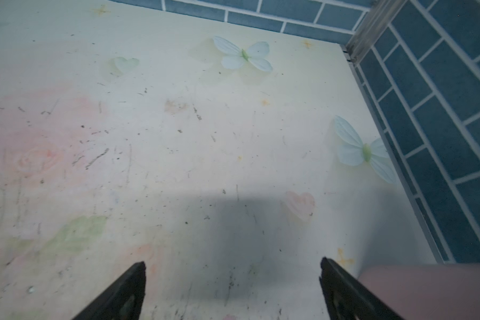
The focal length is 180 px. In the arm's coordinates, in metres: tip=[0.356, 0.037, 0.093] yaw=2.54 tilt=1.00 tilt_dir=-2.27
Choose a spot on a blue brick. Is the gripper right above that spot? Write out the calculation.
Blue brick: pixel (438, 61)
Where the gripper would land: (216, 272)
Offset right in the picture ≈ 0.344 m
Offset up in the picture ≈ 0.281 m
Picture right, in the arm's axes = (cos(yaw), sin(yaw)) = (cos(2.54), sin(2.54)) = (-0.824, 0.566)
Picture up, in the arm's axes = (-sin(yaw), cos(yaw)) = (-0.566, -0.824)
Move = offset right × picture right + offset up × picture up = 0.344 × (-0.824, 0.566) + 0.281 × (-0.566, -0.824) = (-0.443, -0.037) m
New position = tip + move = (0.356, 0.037) + (-0.443, -0.037) = (-0.087, 0.000) m
Distance to move = √((-0.443)² + (-0.037)²) = 0.445 m
Lined up (within 0.02 m)? 0.445 ≥ 0.02, so no
